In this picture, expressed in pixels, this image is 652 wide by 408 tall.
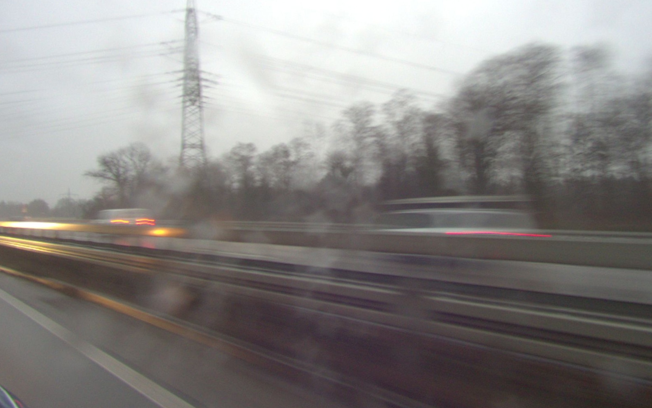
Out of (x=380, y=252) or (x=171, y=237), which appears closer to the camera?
(x=380, y=252)

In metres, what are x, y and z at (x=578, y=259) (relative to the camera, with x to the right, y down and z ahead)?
(1.78, 0.38, 2.80)

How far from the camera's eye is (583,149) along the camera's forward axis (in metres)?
42.0

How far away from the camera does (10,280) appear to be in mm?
9618

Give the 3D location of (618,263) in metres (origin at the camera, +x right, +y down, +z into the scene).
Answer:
(1.95, 0.38, 2.63)

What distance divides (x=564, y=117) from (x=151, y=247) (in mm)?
33220

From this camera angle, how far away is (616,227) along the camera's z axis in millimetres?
2705

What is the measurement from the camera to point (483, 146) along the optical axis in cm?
4695

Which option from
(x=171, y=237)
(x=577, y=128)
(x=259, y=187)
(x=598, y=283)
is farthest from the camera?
(x=259, y=187)

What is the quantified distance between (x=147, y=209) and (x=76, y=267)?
1520cm

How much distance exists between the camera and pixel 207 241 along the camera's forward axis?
6.05 metres

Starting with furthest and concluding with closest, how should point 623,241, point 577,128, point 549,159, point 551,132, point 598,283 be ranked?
point 577,128 > point 549,159 > point 551,132 > point 598,283 > point 623,241

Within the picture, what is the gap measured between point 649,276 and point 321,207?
5398 centimetres

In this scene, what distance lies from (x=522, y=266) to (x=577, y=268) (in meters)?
0.42

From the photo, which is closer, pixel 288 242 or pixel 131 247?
pixel 288 242

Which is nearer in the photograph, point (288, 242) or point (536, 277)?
point (536, 277)

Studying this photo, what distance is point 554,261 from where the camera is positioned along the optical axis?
2897 mm

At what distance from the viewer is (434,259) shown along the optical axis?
11.4 ft

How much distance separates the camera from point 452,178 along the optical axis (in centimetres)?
3730

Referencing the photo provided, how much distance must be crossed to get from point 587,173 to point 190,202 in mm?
54610

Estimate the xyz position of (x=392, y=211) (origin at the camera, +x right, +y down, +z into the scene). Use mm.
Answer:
(639, 67, 3876)

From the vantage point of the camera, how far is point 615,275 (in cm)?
263

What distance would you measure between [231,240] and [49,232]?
953cm
